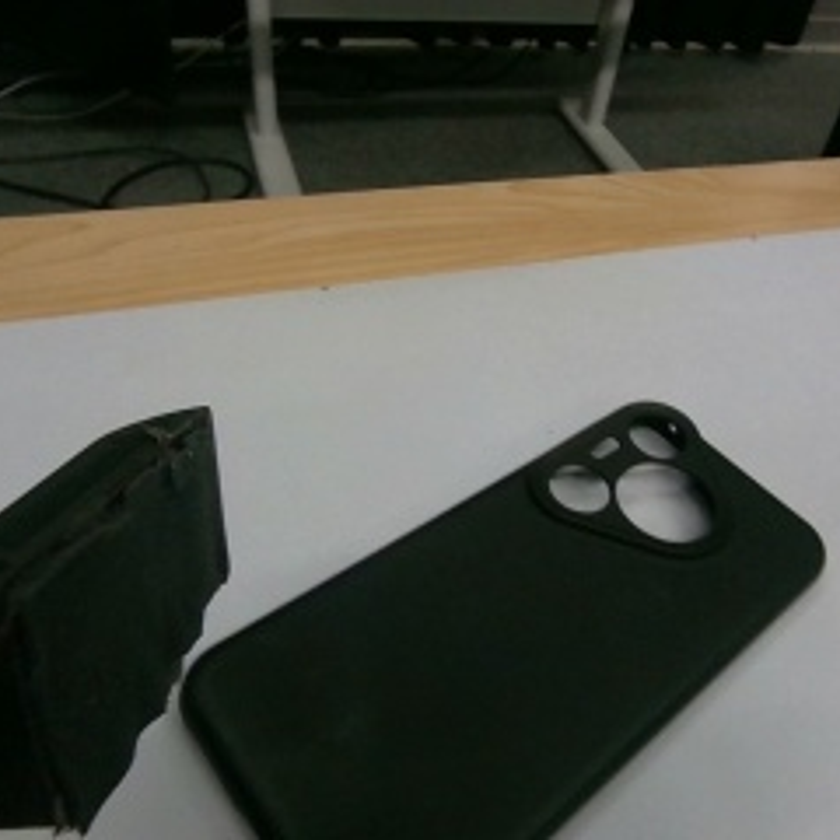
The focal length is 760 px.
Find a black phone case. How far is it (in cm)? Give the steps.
Location: (439, 698)
Opposite edges: (438, 519), (594, 785)
Size in pixels = √((594 − 438)² + (785 − 519)²) = 308 px
Actual size ≈ 7.4 cm
Distance from the camera = focal length × actual size ÷ size in pixels = 760 × 7.4 ÷ 308 = 18.3 cm
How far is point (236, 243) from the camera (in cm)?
32.0
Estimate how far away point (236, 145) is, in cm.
156.9
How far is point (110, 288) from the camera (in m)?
0.287
